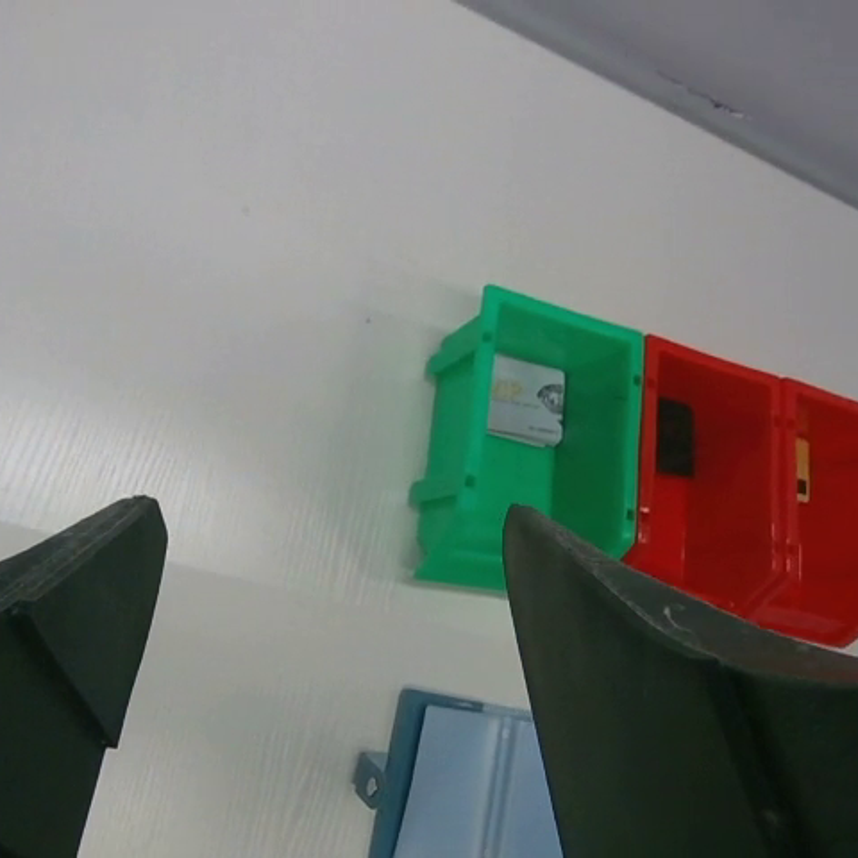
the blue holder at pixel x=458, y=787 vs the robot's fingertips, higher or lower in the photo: Lower
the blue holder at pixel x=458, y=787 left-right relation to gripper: Right
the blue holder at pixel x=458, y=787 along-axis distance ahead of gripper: 22 millimeters
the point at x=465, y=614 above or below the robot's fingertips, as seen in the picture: Below
